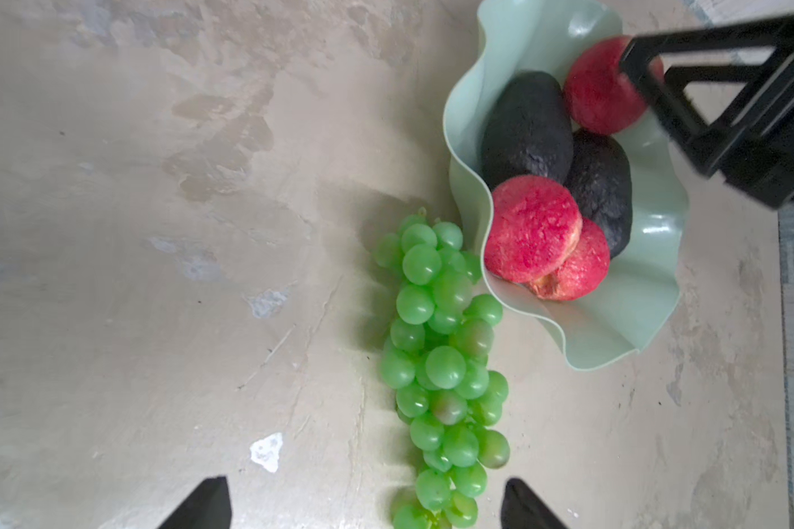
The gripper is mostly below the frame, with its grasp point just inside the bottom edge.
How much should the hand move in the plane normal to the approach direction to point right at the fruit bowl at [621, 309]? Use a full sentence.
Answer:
To center the fruit bowl at [621, 309] on the tool axis, the gripper moves 19.2 cm to the right and 5.2 cm down.
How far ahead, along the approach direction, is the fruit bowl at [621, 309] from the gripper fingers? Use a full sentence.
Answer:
In the gripper's forward direction, the gap from the tips to the fruit bowl at [621, 309] measures 17.7 cm.
